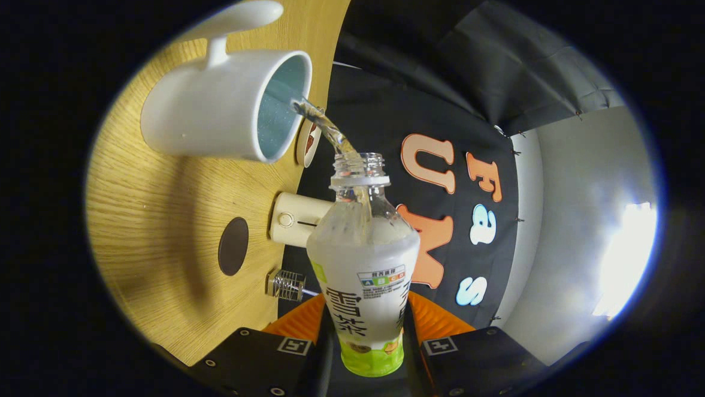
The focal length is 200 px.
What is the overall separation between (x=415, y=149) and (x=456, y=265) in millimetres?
626

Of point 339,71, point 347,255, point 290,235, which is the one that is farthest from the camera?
point 339,71

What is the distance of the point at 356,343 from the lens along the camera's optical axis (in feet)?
0.318

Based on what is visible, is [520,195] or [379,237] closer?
[379,237]

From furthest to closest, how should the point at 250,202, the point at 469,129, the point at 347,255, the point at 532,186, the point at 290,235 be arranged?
the point at 532,186, the point at 469,129, the point at 290,235, the point at 250,202, the point at 347,255

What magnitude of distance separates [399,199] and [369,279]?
673 millimetres

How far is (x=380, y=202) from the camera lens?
0.307 feet

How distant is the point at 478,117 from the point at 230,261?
1.451m

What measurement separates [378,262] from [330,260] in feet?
0.069

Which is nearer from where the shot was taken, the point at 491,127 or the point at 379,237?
the point at 379,237

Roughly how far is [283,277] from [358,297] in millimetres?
405

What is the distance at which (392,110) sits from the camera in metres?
0.830

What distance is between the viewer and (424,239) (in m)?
0.713

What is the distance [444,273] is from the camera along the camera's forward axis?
2.351ft

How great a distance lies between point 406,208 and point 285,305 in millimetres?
619

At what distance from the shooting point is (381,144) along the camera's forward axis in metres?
0.779

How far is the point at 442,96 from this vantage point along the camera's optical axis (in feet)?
2.923

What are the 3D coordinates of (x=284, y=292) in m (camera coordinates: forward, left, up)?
(0.396, 0.167, -0.249)

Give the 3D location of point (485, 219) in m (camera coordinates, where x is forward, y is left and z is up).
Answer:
(0.851, -0.690, -0.119)

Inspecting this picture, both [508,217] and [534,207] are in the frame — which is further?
[534,207]

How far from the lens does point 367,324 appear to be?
8.8 centimetres

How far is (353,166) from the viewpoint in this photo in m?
0.091

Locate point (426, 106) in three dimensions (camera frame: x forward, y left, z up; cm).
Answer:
(89.1, -38.1, 57.3)
